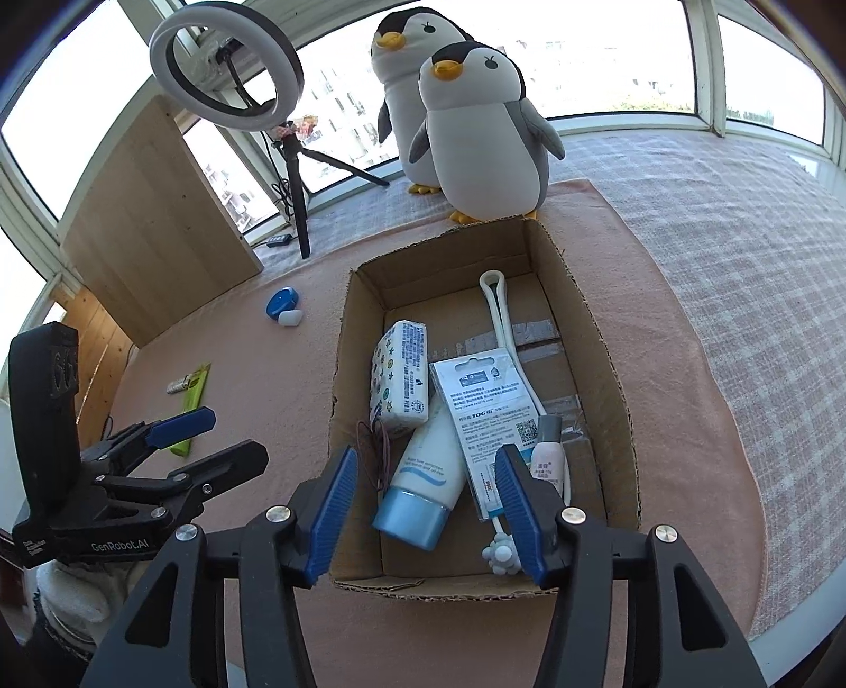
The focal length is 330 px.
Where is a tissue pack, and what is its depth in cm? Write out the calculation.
Position in the image: (402, 381)
Edge pixels: (399, 320), (399, 428)
Apparent size = 428 - 320 = 108 px
Actual size ≈ 7.7 cm
Depth = focal length * actual size / apparent size = 330 * 7.7 / 108 = 23.5 cm
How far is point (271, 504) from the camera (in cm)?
26.5
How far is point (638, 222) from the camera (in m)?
0.282
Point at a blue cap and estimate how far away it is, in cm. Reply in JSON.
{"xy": [412, 518], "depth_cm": 17.7}
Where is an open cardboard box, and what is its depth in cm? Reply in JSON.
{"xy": [608, 371], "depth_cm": 16.1}
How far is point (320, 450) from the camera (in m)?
0.278
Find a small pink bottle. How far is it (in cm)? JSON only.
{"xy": [548, 461], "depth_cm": 17.0}
